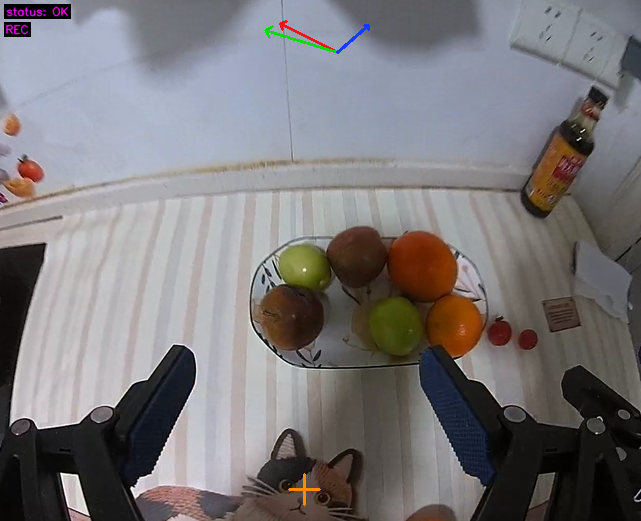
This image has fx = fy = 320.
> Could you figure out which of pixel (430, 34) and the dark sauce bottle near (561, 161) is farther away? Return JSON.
{"value": "dark sauce bottle near (561, 161)"}
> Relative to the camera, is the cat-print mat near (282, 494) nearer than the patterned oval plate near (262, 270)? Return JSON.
{"value": true}
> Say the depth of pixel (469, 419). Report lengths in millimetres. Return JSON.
{"value_mm": 74}
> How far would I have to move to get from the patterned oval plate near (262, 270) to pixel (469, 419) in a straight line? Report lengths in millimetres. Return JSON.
{"value_mm": 308}
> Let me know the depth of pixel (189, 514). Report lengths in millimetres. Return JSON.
{"value_mm": 236}
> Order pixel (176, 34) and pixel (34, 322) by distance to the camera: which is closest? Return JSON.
{"value": "pixel (176, 34)"}
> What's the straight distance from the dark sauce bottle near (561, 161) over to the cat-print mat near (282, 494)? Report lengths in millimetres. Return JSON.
{"value_mm": 548}
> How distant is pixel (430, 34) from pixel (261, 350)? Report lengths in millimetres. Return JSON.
{"value_mm": 395}
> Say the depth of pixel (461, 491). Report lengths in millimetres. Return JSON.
{"value_mm": 255}
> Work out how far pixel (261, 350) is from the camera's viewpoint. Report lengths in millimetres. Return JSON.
{"value_mm": 339}
